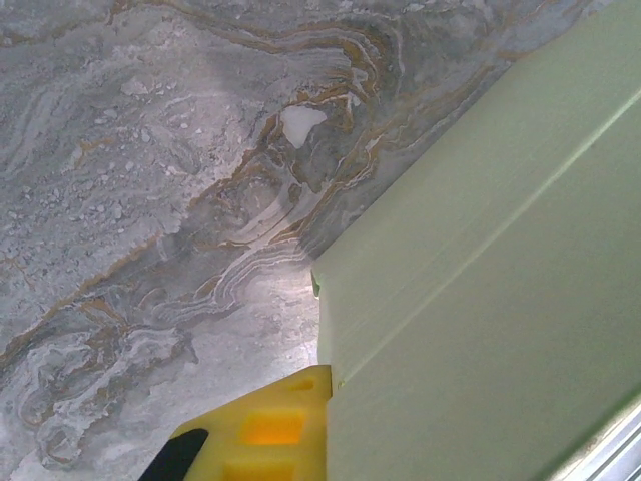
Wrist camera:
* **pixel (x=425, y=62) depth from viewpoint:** 19.2 centimeters
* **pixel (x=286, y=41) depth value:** 18.0 centimeters
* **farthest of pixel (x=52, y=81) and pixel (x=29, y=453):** pixel (x=29, y=453)
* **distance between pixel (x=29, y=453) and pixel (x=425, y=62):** 28.8 centimeters
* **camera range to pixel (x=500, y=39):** 19.5 centimeters
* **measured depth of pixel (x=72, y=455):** 21.1 centimeters
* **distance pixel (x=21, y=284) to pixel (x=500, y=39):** 26.3 centimeters
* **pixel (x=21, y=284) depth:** 18.6 centimeters
